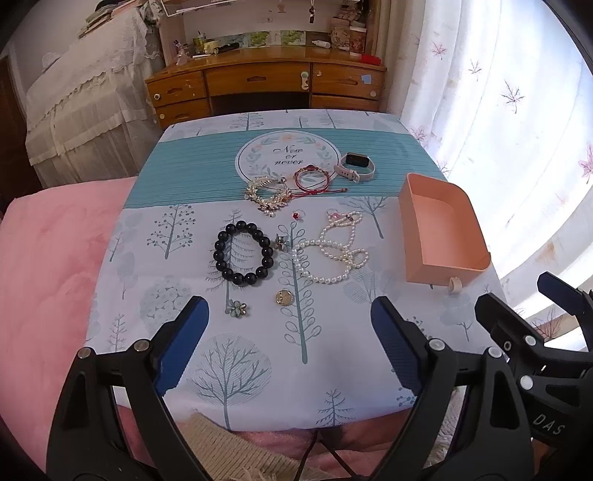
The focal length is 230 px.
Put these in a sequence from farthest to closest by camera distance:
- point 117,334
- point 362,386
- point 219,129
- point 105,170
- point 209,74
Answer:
point 105,170, point 209,74, point 219,129, point 117,334, point 362,386

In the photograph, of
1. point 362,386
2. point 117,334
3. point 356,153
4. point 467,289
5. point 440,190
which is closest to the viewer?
point 362,386

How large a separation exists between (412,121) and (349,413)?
868mm

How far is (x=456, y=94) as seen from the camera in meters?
0.407

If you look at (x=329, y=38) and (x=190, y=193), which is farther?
(x=329, y=38)

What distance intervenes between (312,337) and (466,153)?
524 mm

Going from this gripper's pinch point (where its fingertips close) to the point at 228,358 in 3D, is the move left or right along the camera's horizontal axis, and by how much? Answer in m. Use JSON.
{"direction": "left", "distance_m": 0.069}

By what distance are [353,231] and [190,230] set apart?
0.243 metres

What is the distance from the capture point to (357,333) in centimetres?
23.5

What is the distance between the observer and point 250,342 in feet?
0.761

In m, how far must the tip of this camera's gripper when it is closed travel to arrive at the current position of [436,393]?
0.098

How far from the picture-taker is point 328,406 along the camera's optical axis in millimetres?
185

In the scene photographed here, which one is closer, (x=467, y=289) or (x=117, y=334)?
(x=117, y=334)

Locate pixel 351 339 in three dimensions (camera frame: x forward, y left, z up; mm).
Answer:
(232, -70, -123)

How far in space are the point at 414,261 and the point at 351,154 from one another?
0.233 meters

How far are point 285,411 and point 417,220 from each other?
0.928ft

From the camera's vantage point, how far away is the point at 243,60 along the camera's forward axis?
31.56 inches

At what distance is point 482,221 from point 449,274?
0.342 metres

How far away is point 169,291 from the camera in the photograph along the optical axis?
0.873ft

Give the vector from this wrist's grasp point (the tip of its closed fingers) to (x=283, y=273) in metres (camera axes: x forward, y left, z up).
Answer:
(0.153, 0.008, -0.018)

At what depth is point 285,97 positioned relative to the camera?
95.2 cm

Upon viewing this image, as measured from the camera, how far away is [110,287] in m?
0.263

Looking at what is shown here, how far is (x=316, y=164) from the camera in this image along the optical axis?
0.410m

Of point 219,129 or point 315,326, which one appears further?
point 219,129

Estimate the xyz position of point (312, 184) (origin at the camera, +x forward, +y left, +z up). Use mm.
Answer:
(378, -38, 80)

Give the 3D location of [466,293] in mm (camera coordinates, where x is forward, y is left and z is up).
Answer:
(251, -260, -92)

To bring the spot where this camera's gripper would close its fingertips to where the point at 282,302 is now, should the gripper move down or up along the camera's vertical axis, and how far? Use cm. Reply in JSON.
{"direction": "down", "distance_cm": 4.8}
